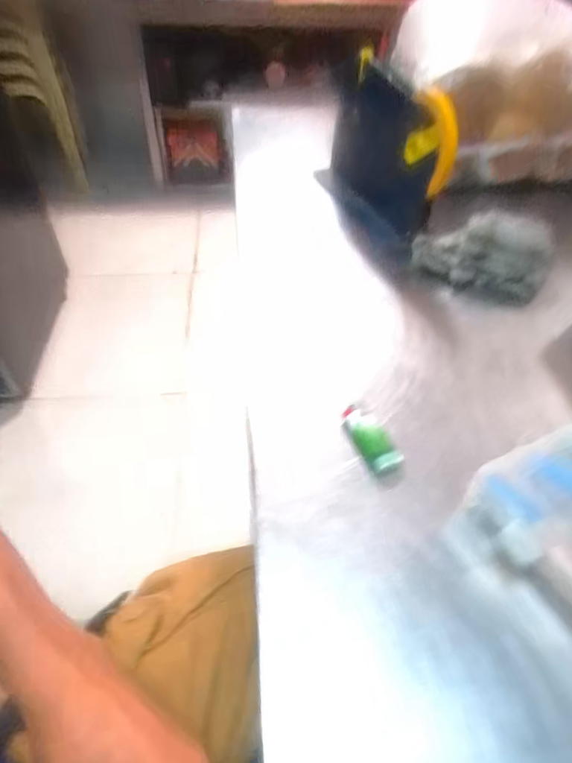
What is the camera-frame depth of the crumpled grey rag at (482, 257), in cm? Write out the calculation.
Edge pixels: (416, 237), (549, 270)
Physical size across the line of sight ≈ 14.1 cm
Size in the image = √((549 − 416)² + (270 − 237)²) = 137 px
Focal length ≈ 470 px
Distance from the camera = focal length × physical size ÷ size in the image = 470 × 14.1 ÷ 137 = 48.4 cm
